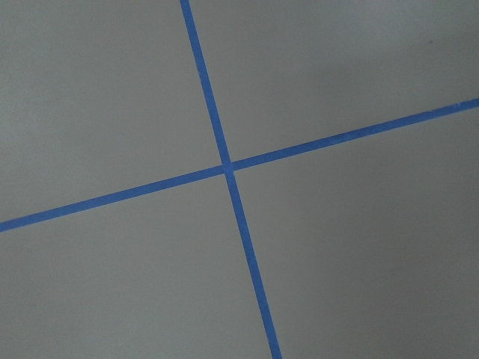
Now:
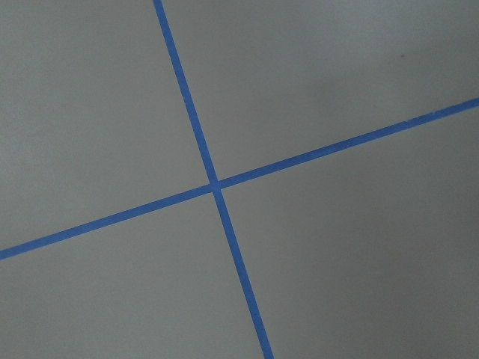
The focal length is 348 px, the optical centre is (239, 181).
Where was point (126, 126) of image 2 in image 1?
[138, 100]
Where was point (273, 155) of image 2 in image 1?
[290, 139]
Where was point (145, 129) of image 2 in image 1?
[157, 104]
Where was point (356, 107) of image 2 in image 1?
[379, 93]
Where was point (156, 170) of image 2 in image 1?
[167, 147]
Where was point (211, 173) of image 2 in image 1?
[224, 154]
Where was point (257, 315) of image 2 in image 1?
[265, 303]
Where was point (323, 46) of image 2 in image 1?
[348, 28]
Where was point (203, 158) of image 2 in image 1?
[217, 137]
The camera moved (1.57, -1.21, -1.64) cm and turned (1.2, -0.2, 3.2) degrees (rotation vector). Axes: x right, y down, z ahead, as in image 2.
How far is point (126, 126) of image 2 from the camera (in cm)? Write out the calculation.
Same point in image 1: (138, 100)
Lens distortion: small
Corrected for the turn = (138, 100) rotated by (-1.2, 0.2, -3.2) degrees = (136, 113)
Parallax in y = 113 - 126 = -13 px
Pixels from centre = 113 - 181 = -68 px
Depth = (focal length * move down - pixels from centre * move ahead) / parallax = (348 * (-1.21) - (-68) * (-1.64)) / (-13) = (-421.08 - 111.52) / (-13) = -532.6 / (-13) = 41.0 cm
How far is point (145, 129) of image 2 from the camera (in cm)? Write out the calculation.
Same point in image 1: (157, 104)
Lens distortion: small
Corrected for the turn = (157, 104) rotated by (-1.2, 0.2, -3.2) degrees = (155, 116)
Parallax in y = 116 - 129 = -13 px
Pixels from centre = 116 - 181 = -65 px
Depth = (focal length * move down - pixels from centre * move ahead) / parallax = (348 * (-1.21) - (-65) * (-1.64)) / (-13) = (-421.08 - 106.6) / (-13) = -527.68 / (-13) = 40.6 cm
